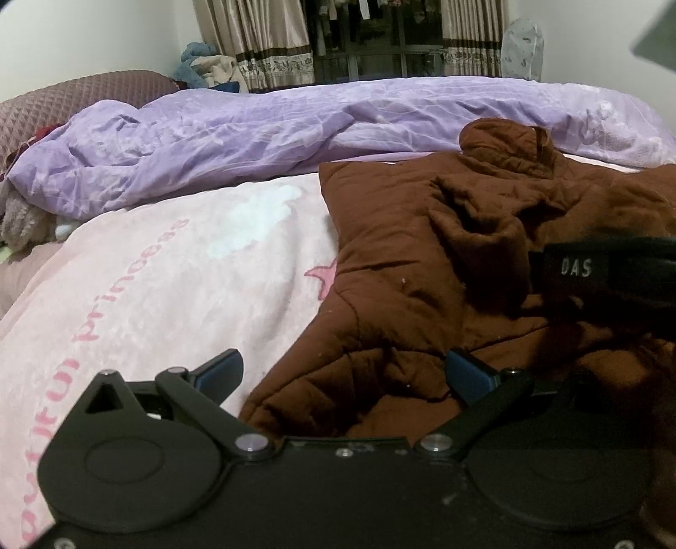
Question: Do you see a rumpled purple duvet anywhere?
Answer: Yes

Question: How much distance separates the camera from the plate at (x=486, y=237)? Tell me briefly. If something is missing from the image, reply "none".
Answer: none

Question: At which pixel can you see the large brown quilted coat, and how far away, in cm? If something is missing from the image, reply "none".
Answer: (x=423, y=254), 16.1 cm

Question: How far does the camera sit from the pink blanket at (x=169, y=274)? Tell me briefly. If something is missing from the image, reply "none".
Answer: 25.8 cm or so.

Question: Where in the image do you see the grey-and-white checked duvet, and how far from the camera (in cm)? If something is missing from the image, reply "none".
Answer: none

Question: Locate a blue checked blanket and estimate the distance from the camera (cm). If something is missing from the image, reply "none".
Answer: none

